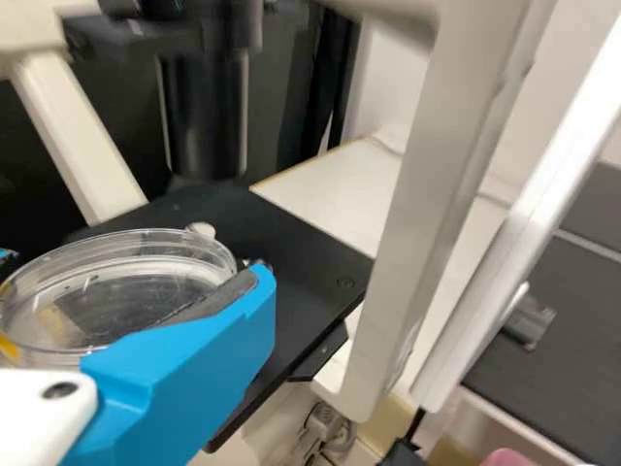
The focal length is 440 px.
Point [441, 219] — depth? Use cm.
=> 17.0 cm.
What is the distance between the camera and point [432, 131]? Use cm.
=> 15.5 cm.
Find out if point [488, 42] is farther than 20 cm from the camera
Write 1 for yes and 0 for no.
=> 0
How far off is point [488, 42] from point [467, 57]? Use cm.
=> 0.7 cm.
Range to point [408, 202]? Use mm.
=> 175 mm.
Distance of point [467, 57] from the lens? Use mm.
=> 138 mm.
